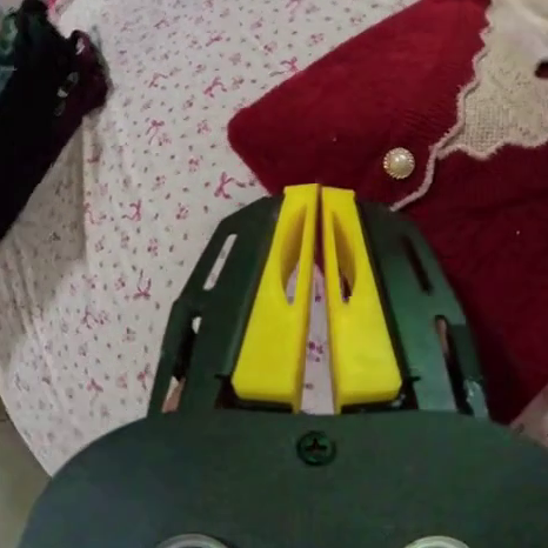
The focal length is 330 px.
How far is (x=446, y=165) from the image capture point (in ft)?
0.584

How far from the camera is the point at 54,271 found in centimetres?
48.5

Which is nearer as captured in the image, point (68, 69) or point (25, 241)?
point (68, 69)

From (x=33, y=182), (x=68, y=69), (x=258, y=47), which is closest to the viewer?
(x=258, y=47)

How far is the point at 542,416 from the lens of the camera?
20.8 centimetres

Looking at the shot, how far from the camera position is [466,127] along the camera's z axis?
6.77 inches

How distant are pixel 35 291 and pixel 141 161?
311mm

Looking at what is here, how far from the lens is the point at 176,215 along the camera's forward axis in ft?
1.259

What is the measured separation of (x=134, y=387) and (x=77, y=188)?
1.070 ft

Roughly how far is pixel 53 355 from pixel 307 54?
56.9 centimetres

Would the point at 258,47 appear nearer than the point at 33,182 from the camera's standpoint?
Yes

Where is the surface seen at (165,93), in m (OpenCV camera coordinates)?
(-0.170, -0.256, 0.428)

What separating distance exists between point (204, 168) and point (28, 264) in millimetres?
419

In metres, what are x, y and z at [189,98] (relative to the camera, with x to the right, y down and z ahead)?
(-0.123, -0.233, 0.405)

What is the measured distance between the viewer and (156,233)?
394 mm

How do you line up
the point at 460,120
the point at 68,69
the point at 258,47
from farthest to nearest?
1. the point at 68,69
2. the point at 258,47
3. the point at 460,120

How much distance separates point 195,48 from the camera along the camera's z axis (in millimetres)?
418

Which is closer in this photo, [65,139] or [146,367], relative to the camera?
[146,367]

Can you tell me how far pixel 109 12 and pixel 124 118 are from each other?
0.419 meters

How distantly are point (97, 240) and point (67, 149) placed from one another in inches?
9.02

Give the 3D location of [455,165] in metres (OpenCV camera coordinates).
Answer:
(0.112, -0.064, 0.176)

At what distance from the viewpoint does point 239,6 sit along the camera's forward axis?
1.297 ft

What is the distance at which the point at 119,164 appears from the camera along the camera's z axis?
446mm
